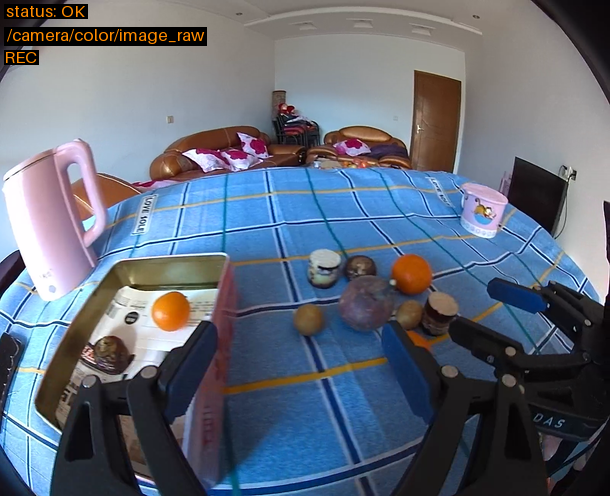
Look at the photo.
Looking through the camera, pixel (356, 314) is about 179 millimeters away.
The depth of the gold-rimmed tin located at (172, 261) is 217 millimeters.
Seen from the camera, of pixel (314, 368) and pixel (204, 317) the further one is pixel (204, 317).
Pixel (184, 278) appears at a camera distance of 233 millimeters.
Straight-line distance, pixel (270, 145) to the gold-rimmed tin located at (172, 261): 3560 millimeters.
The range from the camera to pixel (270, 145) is 3282 millimeters.
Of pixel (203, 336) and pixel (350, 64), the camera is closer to pixel (203, 336).
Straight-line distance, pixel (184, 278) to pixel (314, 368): 166 millimeters.
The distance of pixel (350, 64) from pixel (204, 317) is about 4582 millimeters.
